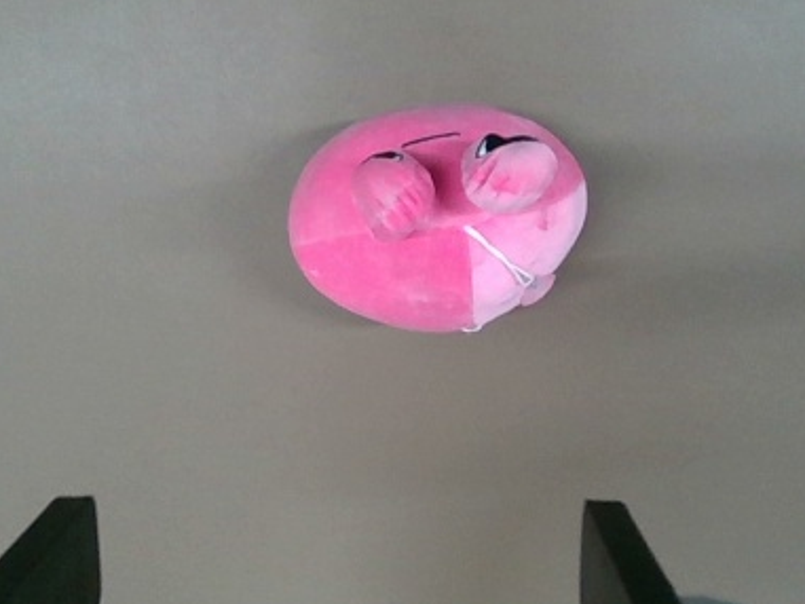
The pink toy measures 184 millimetres across.
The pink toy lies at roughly 463 millimetres from the camera.
